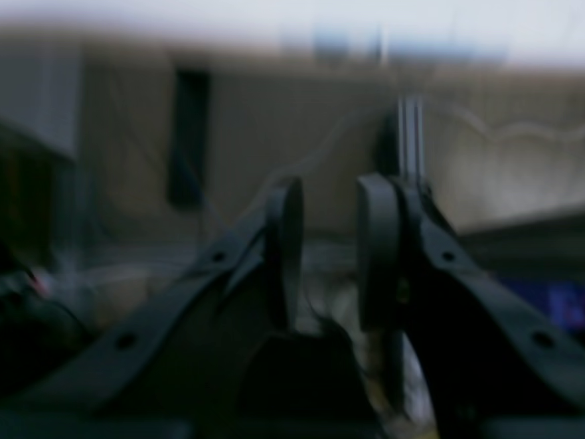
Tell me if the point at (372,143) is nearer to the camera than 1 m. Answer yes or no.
yes
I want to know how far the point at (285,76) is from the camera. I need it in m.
0.844 m
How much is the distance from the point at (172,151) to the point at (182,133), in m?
0.047 m
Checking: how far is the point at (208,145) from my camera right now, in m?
0.843 m
